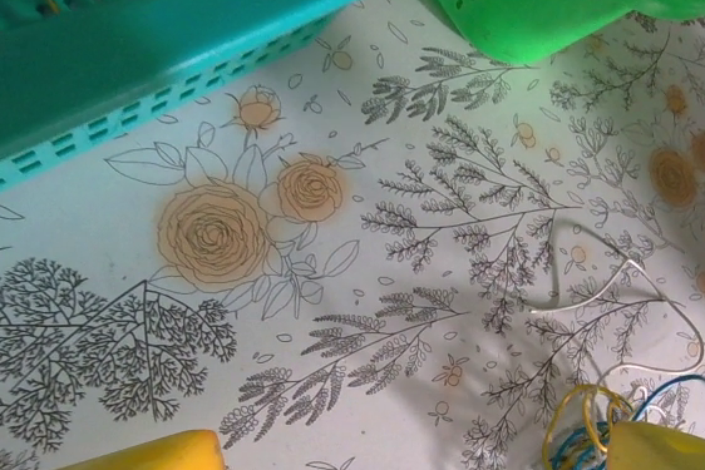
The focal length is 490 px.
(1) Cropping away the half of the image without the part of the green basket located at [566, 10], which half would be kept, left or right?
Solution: Right
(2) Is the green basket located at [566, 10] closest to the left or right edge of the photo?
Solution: Right
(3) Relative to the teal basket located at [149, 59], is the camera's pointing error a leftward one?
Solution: No
